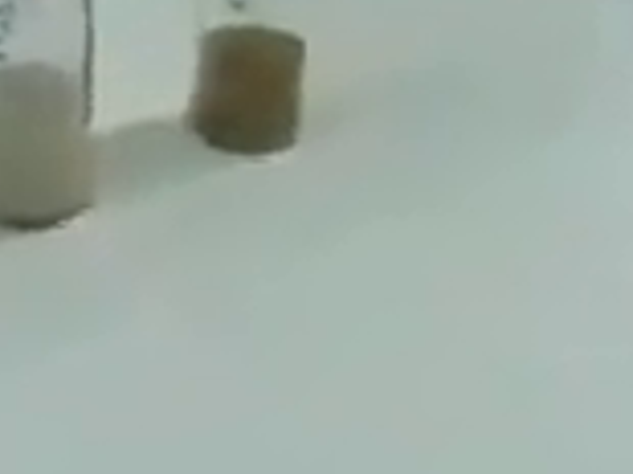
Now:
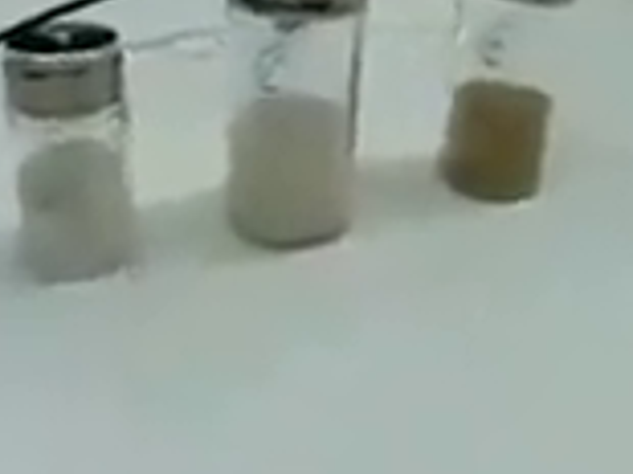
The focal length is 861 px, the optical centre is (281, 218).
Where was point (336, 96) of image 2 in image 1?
[69, 60]
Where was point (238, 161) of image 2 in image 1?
out of view
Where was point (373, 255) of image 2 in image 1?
[122, 227]
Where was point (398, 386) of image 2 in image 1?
[156, 368]
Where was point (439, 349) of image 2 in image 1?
[197, 322]
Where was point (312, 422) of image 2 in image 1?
[67, 419]
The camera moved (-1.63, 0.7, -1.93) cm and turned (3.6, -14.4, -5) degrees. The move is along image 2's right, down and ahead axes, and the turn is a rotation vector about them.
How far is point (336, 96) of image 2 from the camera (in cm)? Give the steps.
Same point in image 1: (69, 60)
Lens distortion: too large to triangulate
Estimated depth ≈ 33.4 cm
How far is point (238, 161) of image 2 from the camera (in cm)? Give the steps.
Same point in image 1: out of view, so can't triangulate
Estimated depth ≈ 35.0 cm
